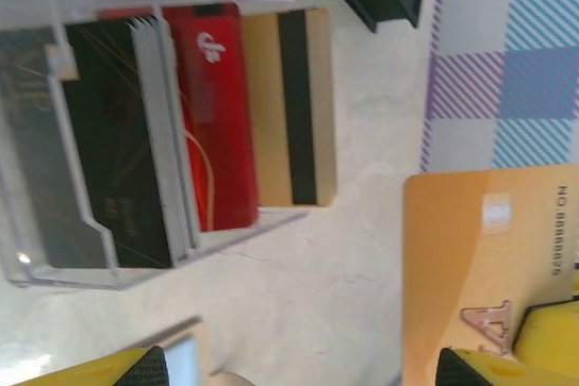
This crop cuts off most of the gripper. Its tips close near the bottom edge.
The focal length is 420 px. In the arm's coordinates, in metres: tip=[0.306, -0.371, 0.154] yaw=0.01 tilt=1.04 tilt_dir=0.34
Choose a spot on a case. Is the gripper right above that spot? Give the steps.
Case: at (17, 245)
Going straight down, the gripper lands at: (12, 274)
Offset right in the picture: about 0.003 m
Offset up in the picture: about 0.011 m
Picture right, in the arm's axes = (cos(yaw), sin(yaw)) = (cos(0.01), sin(0.01)) = (1.000, 0.010)
Picture up, in the arm's axes = (-sin(yaw), cos(yaw)) = (-0.010, 1.000)
Move = offset right * picture right + offset up * picture up = 0.003 * (1.000, 0.010) + 0.011 * (-0.010, 1.000) = (0.003, 0.011) m
Target = tip + move = (0.306, -0.371) + (0.003, 0.011) = (0.309, -0.360) m
Distance to move = sqrt(0.003^2 + 0.011^2) = 0.011 m
Lined up (within 0.02 m)? 0.011 < 0.02, so yes
